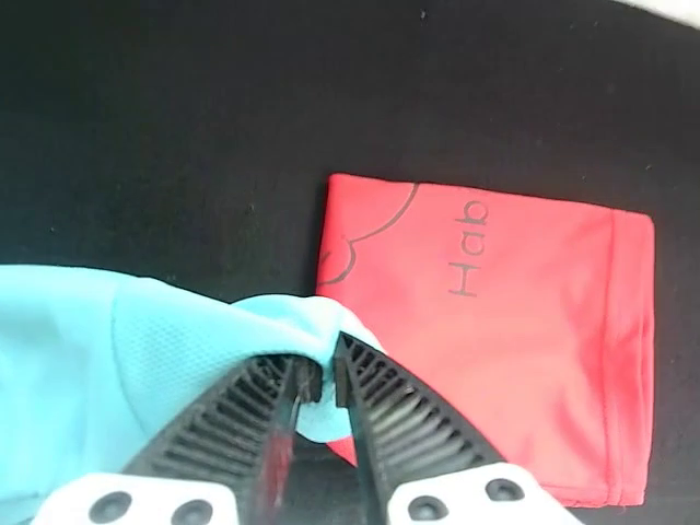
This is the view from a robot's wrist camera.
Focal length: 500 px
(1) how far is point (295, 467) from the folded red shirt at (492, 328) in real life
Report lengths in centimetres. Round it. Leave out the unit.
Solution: 11
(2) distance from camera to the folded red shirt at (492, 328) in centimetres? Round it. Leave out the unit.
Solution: 24
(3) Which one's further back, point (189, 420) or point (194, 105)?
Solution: point (194, 105)
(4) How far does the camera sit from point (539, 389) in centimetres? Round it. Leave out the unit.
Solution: 23
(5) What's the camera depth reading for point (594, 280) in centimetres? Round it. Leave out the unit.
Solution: 25
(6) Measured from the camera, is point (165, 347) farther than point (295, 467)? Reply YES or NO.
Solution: NO
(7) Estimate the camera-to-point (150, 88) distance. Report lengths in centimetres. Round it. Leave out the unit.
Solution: 26
